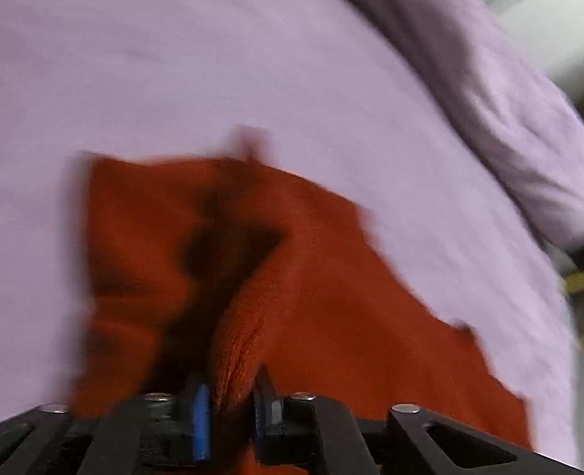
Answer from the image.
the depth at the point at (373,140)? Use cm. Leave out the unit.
46.1
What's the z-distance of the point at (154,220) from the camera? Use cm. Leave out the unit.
20.2
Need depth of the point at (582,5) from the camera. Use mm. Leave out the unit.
1608
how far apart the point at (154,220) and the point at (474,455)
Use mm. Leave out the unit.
163
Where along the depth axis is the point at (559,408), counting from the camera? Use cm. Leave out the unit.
62.4
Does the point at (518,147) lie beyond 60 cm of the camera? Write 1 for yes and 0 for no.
1
